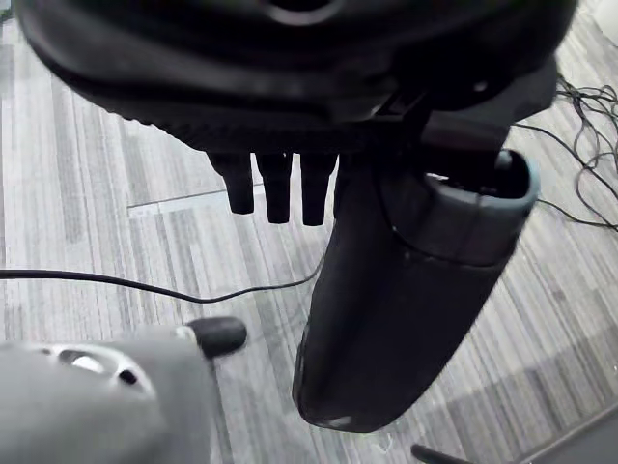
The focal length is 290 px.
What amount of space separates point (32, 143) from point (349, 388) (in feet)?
3.062

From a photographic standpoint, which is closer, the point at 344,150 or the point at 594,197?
the point at 344,150

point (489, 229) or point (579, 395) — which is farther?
point (579, 395)

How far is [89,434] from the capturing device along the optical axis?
0.539 ft

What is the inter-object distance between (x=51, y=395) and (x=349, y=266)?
7.52 inches

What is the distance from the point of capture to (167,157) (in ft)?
2.343

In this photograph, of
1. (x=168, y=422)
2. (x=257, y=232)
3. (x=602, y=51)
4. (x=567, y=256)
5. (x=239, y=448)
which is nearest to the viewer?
(x=168, y=422)

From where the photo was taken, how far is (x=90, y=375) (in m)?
0.185

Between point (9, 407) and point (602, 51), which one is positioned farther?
point (602, 51)

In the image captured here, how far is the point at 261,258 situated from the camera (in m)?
0.686

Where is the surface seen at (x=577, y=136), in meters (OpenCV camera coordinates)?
(0.919, -0.385, 1.073)

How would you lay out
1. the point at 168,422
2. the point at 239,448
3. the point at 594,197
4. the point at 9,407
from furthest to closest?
1. the point at 594,197
2. the point at 239,448
3. the point at 168,422
4. the point at 9,407

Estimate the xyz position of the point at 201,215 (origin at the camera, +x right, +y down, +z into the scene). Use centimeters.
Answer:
(-28.9, -6.5, 68.9)

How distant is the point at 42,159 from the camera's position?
0.660 metres

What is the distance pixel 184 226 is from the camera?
0.675 meters

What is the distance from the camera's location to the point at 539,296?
81.9 centimetres

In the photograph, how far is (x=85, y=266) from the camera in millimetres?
615

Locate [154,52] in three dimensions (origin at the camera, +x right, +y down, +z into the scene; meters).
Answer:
(-0.026, -0.029, 0.046)

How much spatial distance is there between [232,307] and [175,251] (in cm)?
17.9

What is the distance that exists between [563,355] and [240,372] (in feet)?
2.694

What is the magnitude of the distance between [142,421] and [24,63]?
1012 millimetres

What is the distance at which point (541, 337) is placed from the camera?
781 mm

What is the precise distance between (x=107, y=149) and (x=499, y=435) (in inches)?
44.53
